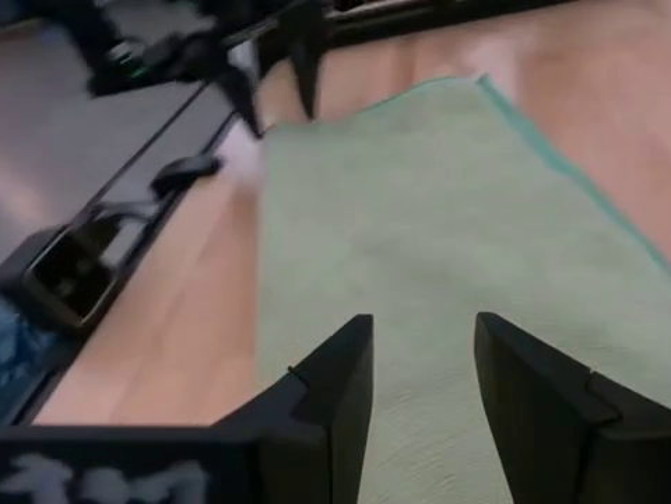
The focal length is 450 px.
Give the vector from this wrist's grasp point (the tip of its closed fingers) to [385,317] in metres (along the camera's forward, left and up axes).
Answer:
(0.116, -0.004, -0.013)

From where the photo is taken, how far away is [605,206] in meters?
0.237

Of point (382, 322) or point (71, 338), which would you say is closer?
point (382, 322)

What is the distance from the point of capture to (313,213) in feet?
1.014

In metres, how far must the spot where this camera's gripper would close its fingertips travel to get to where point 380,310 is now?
0.120

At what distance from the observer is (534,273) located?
217mm

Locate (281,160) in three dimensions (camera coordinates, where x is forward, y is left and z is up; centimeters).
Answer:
(38.1, 4.3, 7.6)

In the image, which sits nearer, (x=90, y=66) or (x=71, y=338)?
(x=71, y=338)

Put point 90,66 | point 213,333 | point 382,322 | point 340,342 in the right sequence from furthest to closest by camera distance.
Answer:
point 90,66 → point 213,333 → point 382,322 → point 340,342

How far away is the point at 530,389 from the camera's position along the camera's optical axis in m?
0.072

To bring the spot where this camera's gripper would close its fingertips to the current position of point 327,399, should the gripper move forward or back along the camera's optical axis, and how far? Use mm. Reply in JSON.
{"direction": "back", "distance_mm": 42}

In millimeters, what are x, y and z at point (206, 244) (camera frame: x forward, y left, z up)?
(316, 87, 5)

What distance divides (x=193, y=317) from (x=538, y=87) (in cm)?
31.6

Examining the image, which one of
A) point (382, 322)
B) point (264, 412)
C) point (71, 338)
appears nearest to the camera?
point (264, 412)

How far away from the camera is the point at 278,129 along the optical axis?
16.93 inches

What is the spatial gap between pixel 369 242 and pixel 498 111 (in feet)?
0.555

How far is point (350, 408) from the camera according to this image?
0.234 feet

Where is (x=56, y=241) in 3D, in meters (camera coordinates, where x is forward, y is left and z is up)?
(0.263, 0.152, 0.006)

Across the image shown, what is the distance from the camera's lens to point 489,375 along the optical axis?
0.297 feet

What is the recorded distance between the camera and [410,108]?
1.284 ft

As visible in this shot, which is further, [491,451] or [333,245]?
[333,245]

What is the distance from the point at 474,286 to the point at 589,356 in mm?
62

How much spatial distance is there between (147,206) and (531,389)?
0.368 m

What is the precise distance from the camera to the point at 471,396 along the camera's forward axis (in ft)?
0.586

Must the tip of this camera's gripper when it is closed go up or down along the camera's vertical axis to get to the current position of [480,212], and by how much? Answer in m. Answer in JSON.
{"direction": "up", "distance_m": 0.043}

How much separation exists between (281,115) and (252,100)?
74mm

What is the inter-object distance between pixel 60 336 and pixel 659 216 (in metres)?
0.338
